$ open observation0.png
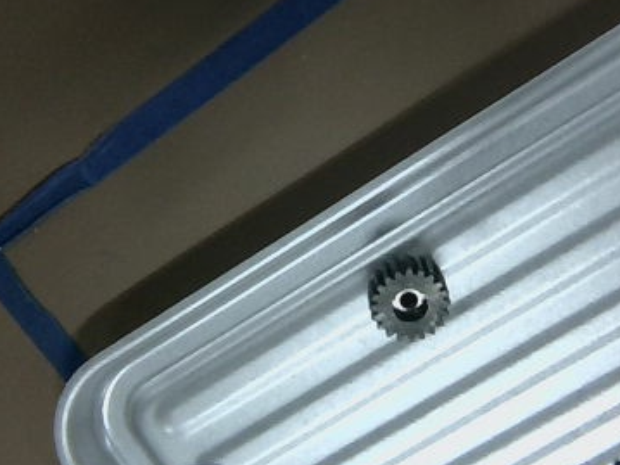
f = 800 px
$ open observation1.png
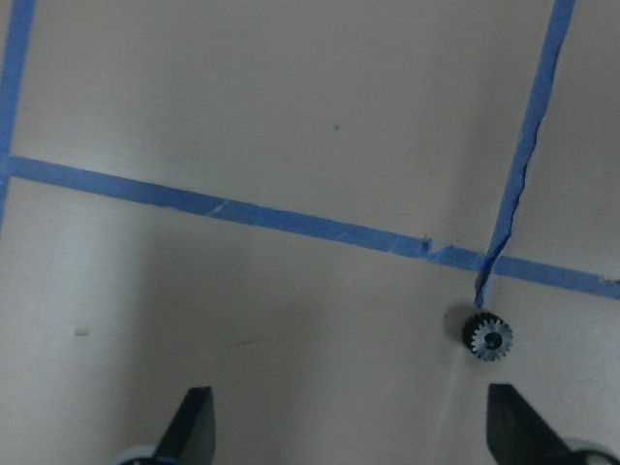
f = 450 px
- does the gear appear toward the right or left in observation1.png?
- Right.
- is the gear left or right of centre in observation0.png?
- Right.
